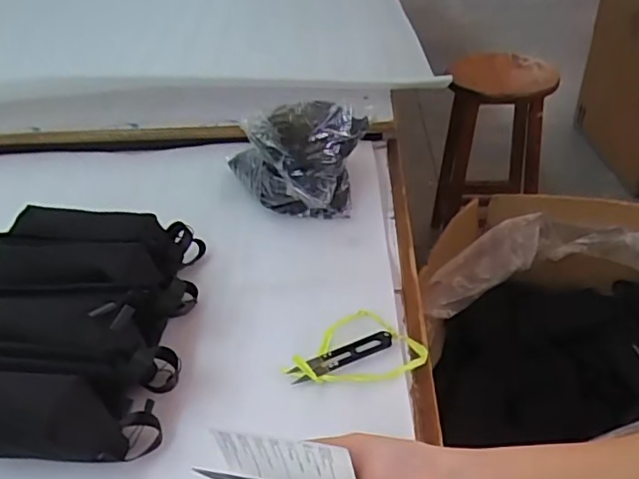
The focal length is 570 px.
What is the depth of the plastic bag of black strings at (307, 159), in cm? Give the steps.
Edges: (228, 164), (368, 120)
Real span ≈ 18.6 cm
Span in the image = √((368 − 228)² + (164 − 120)²) = 147 px
Depth = focal length × real span ÷ span in the image = 570 × 18.6 ÷ 147 = 72.1 cm
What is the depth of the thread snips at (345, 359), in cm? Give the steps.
Edges: (289, 374), (391, 333)
Real span ≈ 10.3 cm
Span in the image = √((391 − 289)² + (374 − 333)²) = 110 px
Depth = focal length × real span ÷ span in the image = 570 × 10.3 ÷ 110 = 53.4 cm
